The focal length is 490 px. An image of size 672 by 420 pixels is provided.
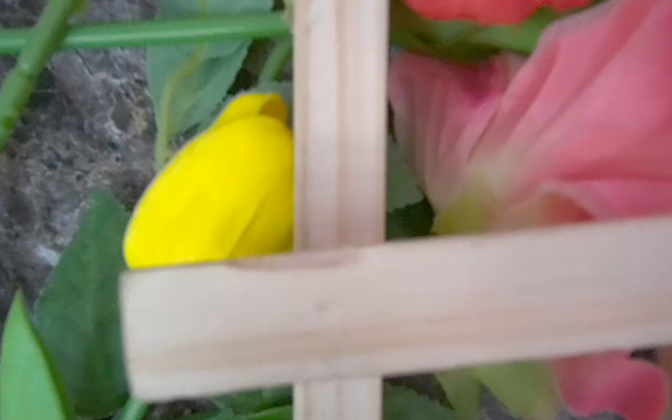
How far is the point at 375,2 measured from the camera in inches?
3.20

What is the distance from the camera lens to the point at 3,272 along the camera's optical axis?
5.07 inches

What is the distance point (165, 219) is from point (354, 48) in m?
0.043

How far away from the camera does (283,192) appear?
0.089 meters

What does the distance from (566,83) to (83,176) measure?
4.51 inches

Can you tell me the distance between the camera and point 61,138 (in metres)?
0.132

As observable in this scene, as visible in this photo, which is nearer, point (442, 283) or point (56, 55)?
point (442, 283)

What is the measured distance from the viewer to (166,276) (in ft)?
0.209

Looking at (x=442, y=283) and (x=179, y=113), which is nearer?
(x=442, y=283)

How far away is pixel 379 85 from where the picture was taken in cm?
8.0

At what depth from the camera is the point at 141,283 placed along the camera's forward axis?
0.208 ft

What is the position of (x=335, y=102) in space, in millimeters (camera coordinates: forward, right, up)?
(79, 0, 15)

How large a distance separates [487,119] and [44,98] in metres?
0.113

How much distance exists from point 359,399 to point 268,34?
77 millimetres

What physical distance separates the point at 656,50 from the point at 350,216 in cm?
5.1

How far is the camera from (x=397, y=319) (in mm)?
65

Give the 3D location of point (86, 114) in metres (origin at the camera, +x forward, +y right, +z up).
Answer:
(0.133, -0.066, 0.023)

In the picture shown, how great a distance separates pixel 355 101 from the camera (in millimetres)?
79

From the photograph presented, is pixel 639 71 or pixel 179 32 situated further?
pixel 179 32

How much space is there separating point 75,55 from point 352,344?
0.114 metres

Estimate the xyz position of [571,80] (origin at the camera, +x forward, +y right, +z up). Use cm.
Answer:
(8.4, 3.8, 1.9)
